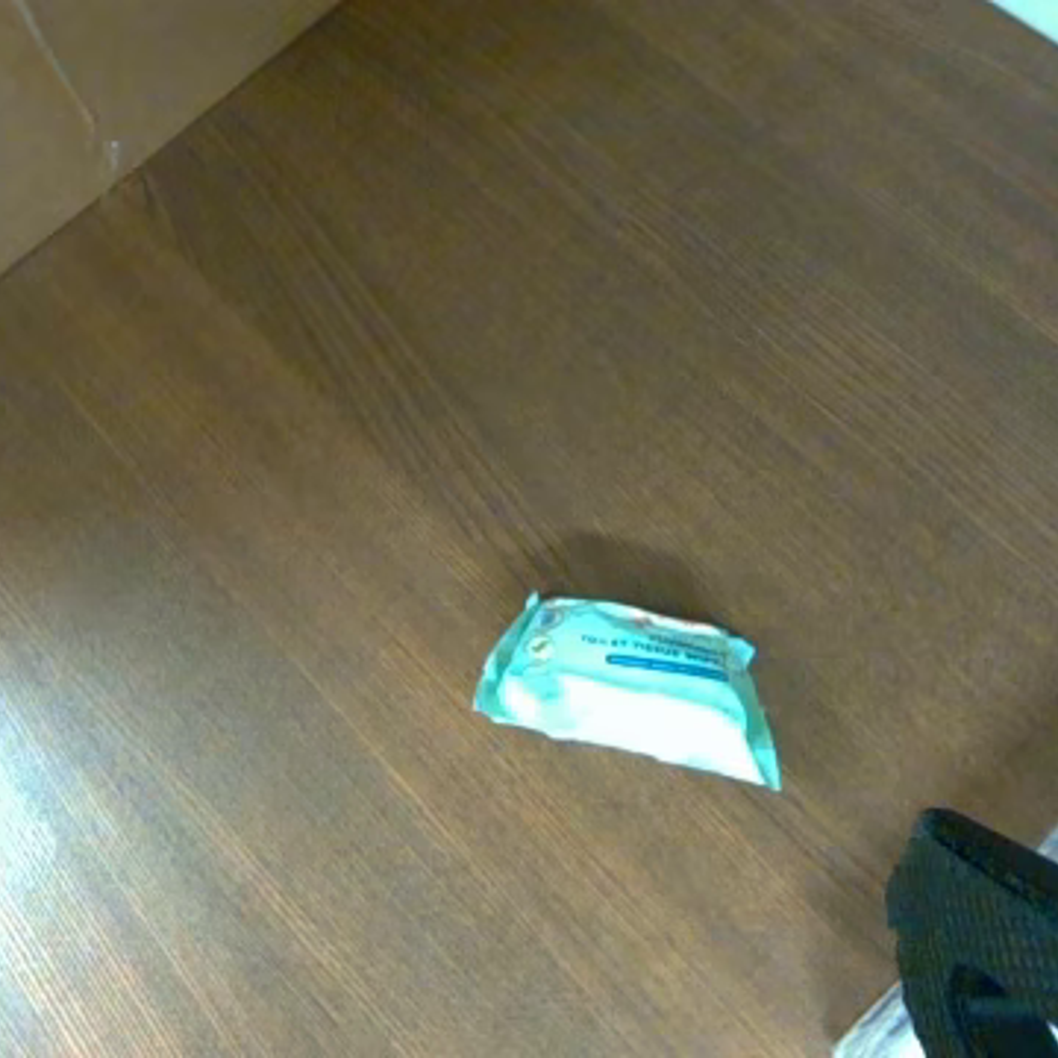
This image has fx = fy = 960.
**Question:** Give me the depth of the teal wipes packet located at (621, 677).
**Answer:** The camera sees the teal wipes packet located at (621, 677) at a depth of 39.0 cm.

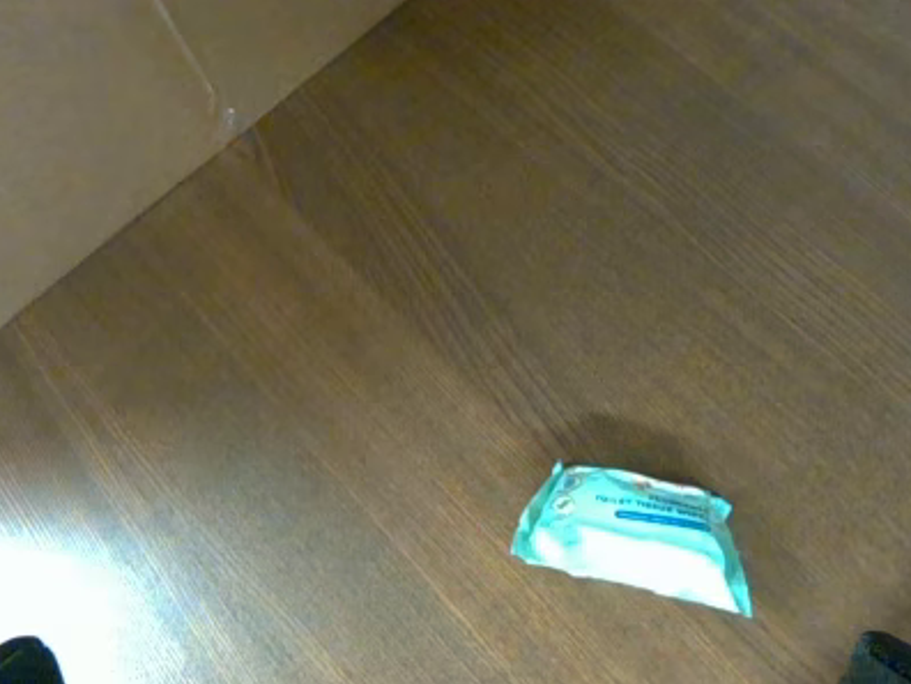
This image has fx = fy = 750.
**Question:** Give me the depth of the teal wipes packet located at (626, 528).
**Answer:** The camera sees the teal wipes packet located at (626, 528) at a depth of 39.0 cm.

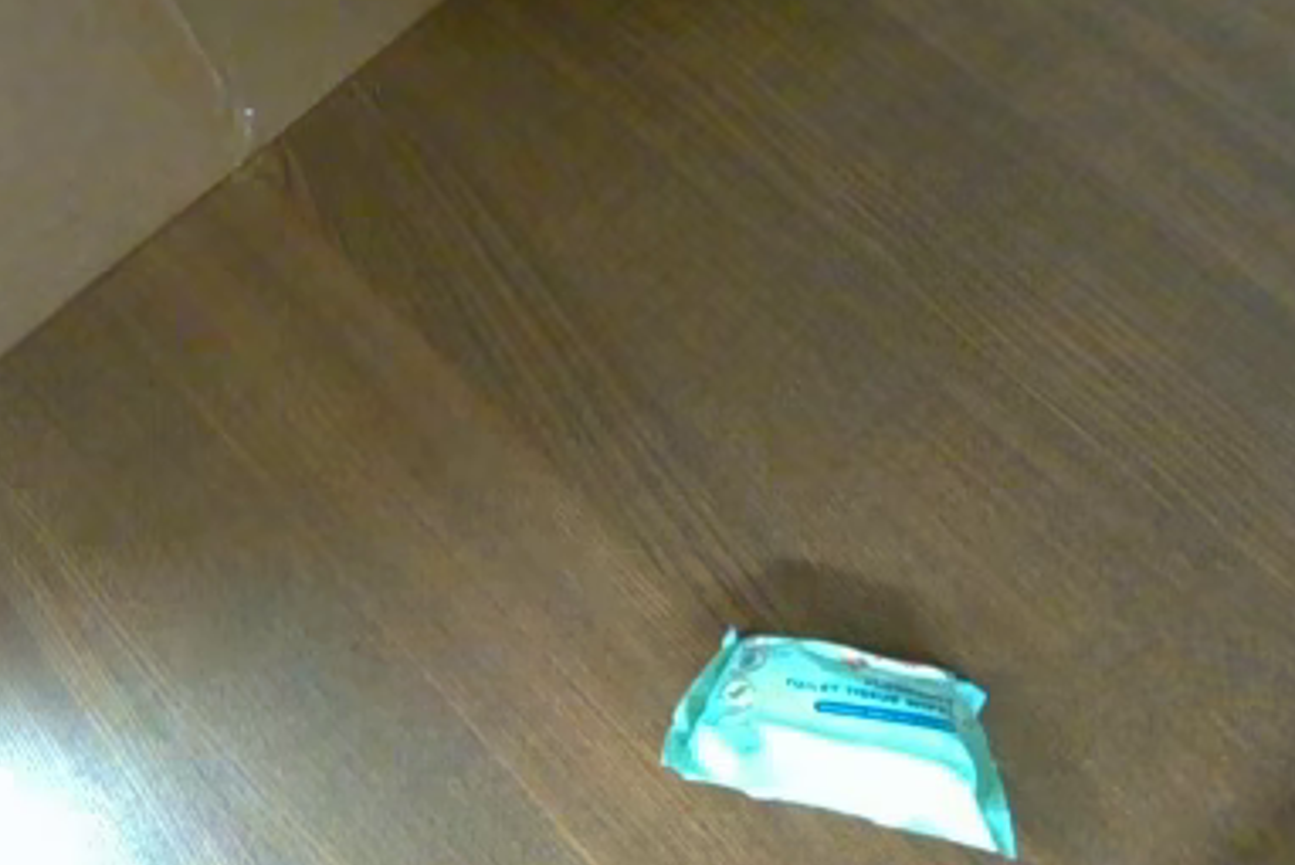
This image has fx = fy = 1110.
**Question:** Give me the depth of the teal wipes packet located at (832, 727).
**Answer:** The camera sees the teal wipes packet located at (832, 727) at a depth of 38.8 cm.

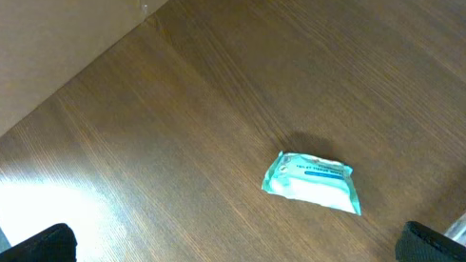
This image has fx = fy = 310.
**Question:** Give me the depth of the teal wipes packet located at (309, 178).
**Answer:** The camera sees the teal wipes packet located at (309, 178) at a depth of 38.8 cm.

